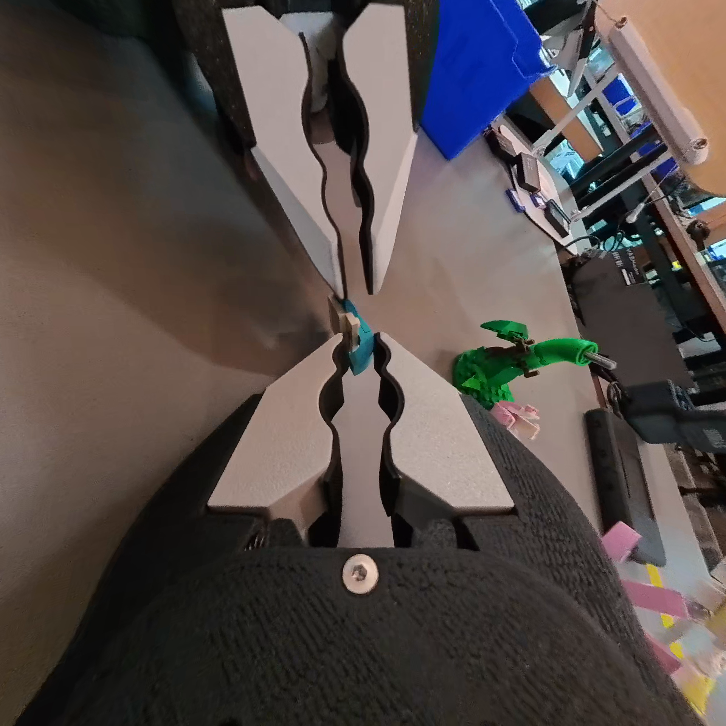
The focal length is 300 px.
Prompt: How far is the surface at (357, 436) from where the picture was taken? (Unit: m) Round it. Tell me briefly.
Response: 0.16 m, roughly.

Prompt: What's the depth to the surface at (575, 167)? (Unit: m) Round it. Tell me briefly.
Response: Maybe 2.82 m.

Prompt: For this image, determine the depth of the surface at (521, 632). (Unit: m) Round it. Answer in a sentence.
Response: That's 0.04 m.

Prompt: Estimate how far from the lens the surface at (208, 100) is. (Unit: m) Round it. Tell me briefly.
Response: Somewhere near 0.18 m.

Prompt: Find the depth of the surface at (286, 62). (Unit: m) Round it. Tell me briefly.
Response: Somewhere near 0.11 m.

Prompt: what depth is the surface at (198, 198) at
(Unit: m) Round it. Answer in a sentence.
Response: I'd say 0.16 m.

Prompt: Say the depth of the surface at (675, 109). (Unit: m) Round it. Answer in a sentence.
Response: The depth is 0.37 m.

